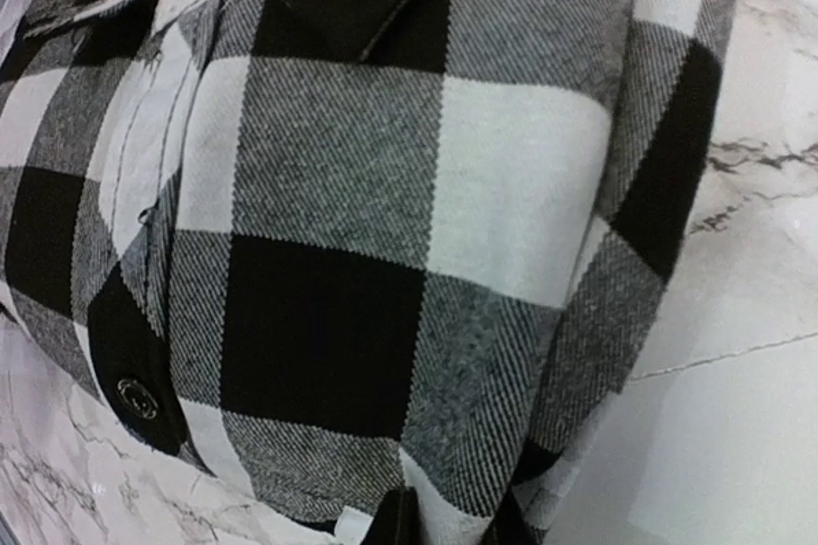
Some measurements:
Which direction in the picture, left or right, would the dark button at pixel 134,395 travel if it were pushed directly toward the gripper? right
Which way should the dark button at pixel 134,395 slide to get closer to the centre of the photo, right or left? right
